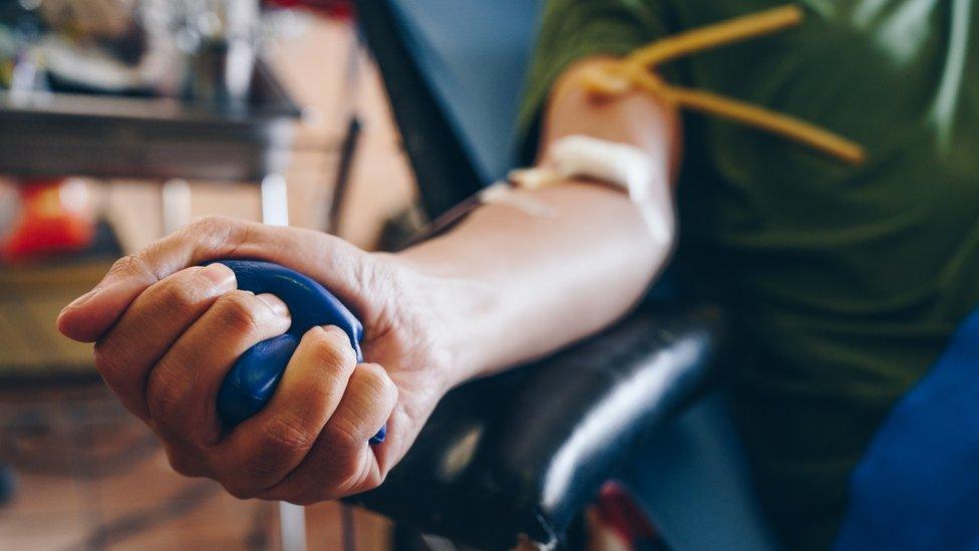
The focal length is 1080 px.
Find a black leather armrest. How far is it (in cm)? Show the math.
Location: (549, 431)
Edges: (398, 521), (720, 322)
Size in pixels = sqrt((720 - 398)**2 + (521 - 322)**2) = 379 px
Real size ~ 23.0 cm
Distance from the camera = focal length * real size / size in pixels = 1080 * 23.0 / 379 = 65.5 cm
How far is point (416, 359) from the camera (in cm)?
66.0
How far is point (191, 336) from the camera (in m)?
0.541
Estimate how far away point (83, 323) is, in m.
0.539
